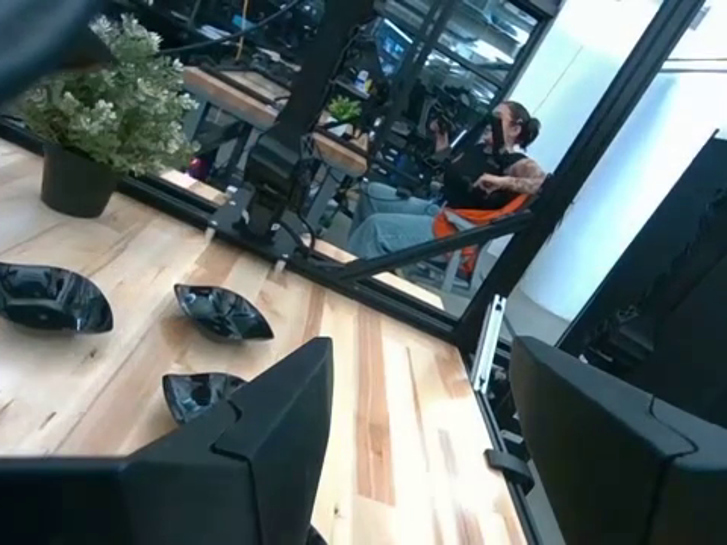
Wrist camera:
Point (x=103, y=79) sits 49.9 cm from the camera.
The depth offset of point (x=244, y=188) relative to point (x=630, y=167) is -288.9 cm.
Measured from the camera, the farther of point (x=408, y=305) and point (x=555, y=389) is point (x=408, y=305).
